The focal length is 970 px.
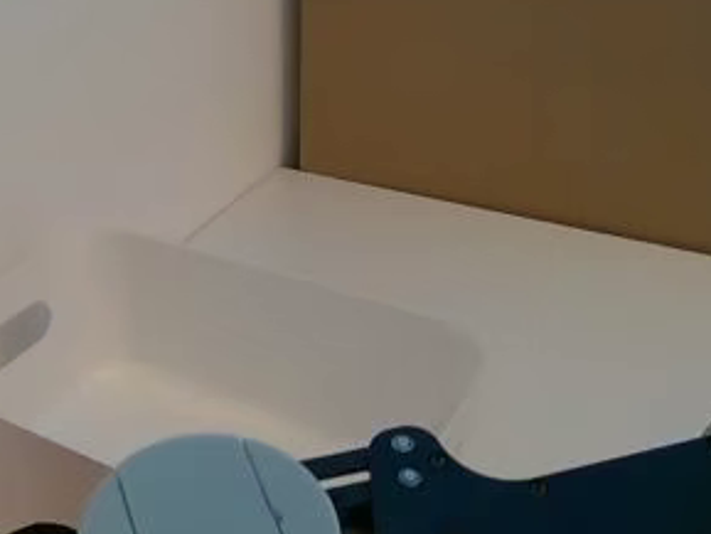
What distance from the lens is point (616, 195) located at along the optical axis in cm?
89.8

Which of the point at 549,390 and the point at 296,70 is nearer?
the point at 549,390

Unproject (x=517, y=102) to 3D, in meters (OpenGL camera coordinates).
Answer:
(0.141, 0.146, -0.894)

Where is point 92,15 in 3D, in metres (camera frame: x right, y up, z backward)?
(-0.190, 0.182, -0.681)

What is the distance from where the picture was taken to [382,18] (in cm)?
91.2

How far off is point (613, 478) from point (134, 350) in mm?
489

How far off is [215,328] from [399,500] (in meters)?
0.421

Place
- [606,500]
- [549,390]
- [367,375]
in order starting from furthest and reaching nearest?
[549,390]
[367,375]
[606,500]

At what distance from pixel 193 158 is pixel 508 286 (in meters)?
0.292

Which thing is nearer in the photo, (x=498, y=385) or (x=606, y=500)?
(x=606, y=500)

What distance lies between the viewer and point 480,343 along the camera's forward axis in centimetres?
55.0

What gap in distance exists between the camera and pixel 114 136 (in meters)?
0.740

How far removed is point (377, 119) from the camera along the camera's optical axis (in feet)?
3.131

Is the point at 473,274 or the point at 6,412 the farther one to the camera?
the point at 473,274

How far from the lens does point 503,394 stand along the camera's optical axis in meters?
0.714

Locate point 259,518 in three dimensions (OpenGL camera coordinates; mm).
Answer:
(-19, -48, -186)

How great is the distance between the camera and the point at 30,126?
0.648 metres

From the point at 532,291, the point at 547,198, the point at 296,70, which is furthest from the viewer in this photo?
the point at 296,70

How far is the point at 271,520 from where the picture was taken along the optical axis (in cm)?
18.7

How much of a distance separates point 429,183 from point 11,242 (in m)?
0.439

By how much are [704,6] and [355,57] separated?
0.301 meters

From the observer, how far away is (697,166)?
860mm

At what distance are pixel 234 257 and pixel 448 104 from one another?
9.72 inches
